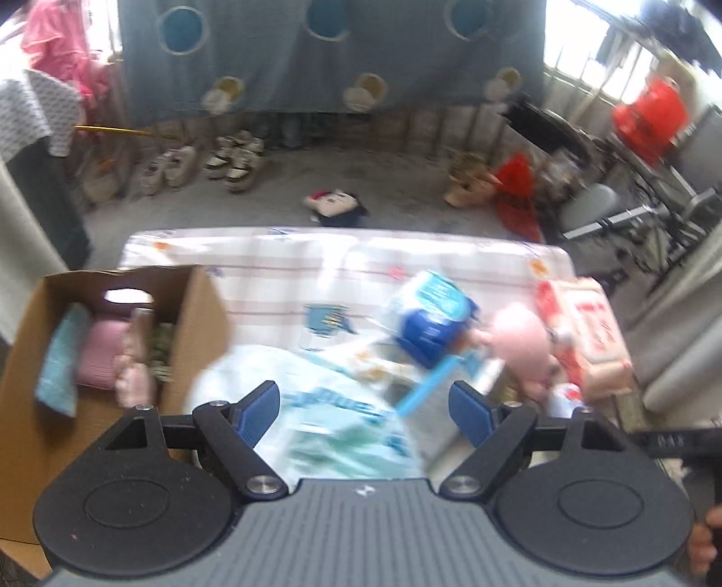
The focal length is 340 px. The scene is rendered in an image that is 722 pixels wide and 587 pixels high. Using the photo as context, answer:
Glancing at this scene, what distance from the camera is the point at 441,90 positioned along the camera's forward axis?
3.648 ft

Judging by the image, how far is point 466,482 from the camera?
62 millimetres

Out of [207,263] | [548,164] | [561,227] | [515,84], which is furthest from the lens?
[548,164]

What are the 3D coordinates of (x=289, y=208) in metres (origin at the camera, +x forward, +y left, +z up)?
(1.161, 0.271, 0.370)

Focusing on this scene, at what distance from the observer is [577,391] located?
1.141 ft

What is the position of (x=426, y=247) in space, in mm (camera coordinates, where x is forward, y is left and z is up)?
(506, -95, 98)

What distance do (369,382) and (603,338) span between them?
12.99 inches

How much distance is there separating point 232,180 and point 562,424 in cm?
132.2

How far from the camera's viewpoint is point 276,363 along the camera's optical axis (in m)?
0.28

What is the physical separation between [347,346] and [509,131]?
1.45 metres

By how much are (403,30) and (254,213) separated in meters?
0.88

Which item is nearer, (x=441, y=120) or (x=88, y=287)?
(x=88, y=287)

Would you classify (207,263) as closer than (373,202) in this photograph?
Yes

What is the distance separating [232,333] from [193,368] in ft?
0.41

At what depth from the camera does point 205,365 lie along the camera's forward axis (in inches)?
12.46

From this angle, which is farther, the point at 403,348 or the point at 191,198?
the point at 191,198

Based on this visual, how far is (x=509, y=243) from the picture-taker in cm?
53.2

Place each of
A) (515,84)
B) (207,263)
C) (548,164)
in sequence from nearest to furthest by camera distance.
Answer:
(207,263)
(515,84)
(548,164)

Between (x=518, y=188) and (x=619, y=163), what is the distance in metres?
0.50

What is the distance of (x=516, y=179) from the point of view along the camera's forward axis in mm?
1115

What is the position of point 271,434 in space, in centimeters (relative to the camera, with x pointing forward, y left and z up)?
(22.5, 6.6, -8.8)

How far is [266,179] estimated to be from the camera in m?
1.25

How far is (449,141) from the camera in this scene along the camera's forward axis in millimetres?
1392
